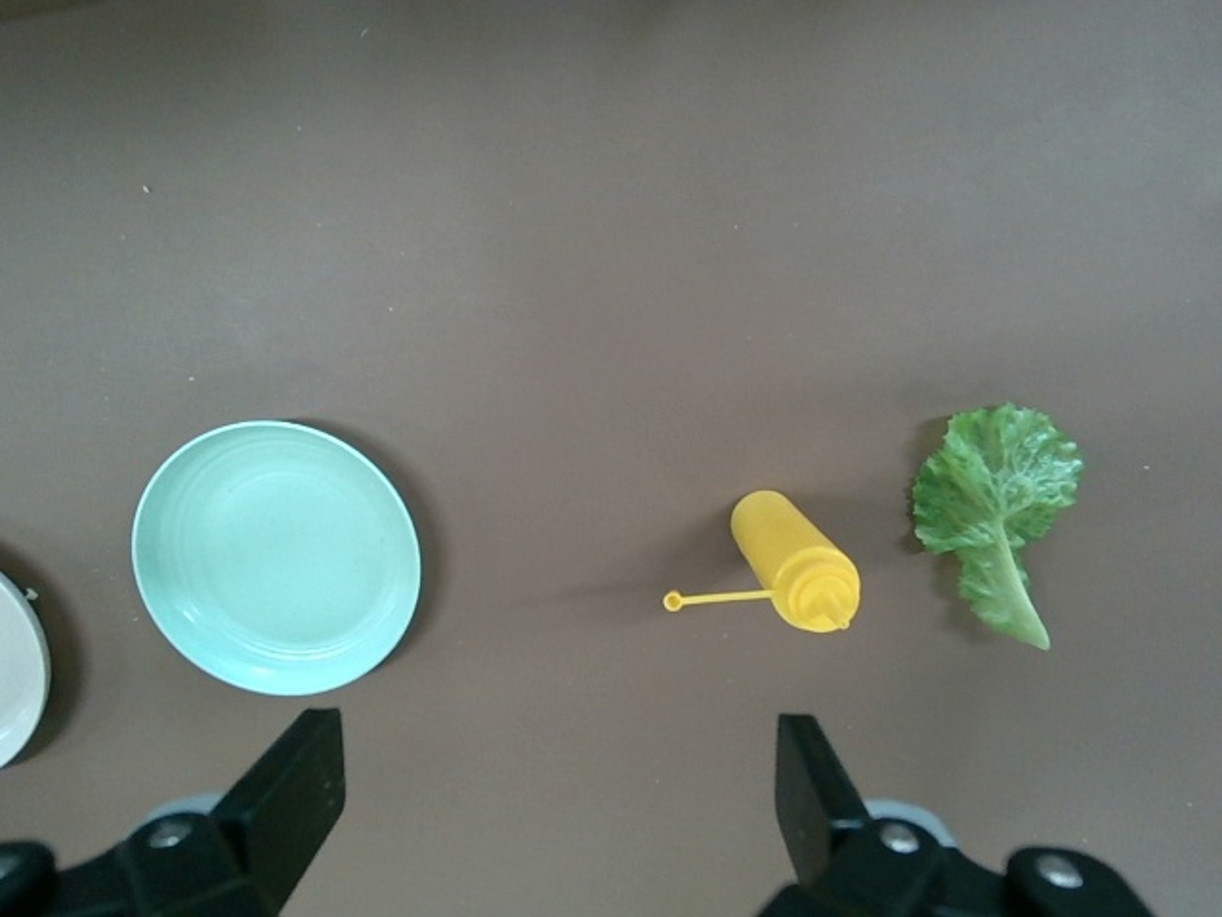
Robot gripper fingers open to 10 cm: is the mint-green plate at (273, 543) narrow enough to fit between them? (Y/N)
N.
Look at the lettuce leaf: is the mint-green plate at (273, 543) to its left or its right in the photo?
Left.
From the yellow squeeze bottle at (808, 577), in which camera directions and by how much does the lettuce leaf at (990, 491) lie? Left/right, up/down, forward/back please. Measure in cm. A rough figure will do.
Right 16 cm, up 4 cm, forward 12 cm.
